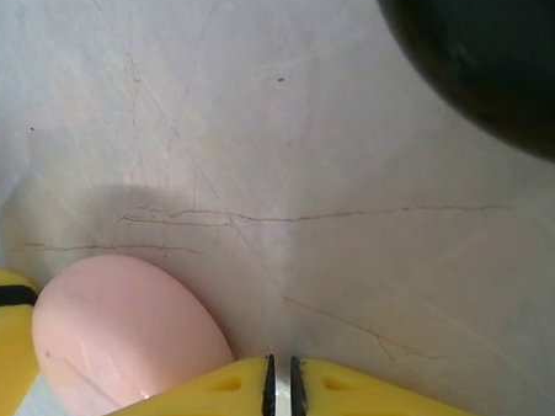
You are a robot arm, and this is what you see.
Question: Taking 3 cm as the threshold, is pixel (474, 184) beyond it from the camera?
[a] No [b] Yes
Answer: b

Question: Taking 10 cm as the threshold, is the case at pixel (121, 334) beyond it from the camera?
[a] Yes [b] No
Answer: b

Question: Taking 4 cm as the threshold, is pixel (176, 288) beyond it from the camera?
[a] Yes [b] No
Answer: a

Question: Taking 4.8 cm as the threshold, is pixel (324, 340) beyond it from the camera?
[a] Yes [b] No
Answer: a

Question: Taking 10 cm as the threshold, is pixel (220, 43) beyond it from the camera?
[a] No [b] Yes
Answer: a

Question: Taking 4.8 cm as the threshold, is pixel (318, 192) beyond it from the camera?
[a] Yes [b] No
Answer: a

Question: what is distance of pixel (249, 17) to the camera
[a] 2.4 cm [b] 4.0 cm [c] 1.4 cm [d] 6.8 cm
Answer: d

